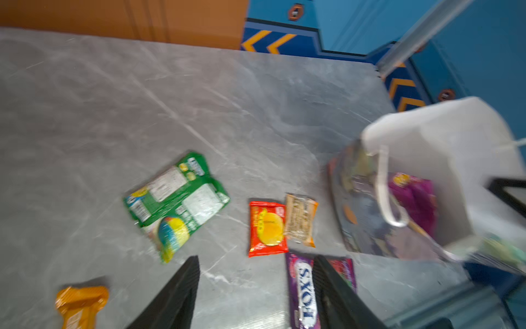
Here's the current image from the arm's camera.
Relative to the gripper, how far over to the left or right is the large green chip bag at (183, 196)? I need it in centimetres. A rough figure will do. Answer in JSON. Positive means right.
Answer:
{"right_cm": -14}
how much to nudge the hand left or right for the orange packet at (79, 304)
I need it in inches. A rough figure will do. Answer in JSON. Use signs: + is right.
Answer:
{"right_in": -10}
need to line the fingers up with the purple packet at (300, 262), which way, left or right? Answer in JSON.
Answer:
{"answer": "right"}
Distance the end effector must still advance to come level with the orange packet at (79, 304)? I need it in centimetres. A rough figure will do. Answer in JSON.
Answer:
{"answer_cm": 10}
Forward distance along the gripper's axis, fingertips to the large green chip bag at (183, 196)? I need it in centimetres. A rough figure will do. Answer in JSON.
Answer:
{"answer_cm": 23}
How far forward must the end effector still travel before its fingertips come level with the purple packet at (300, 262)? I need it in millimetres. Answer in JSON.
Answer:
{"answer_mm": 184}
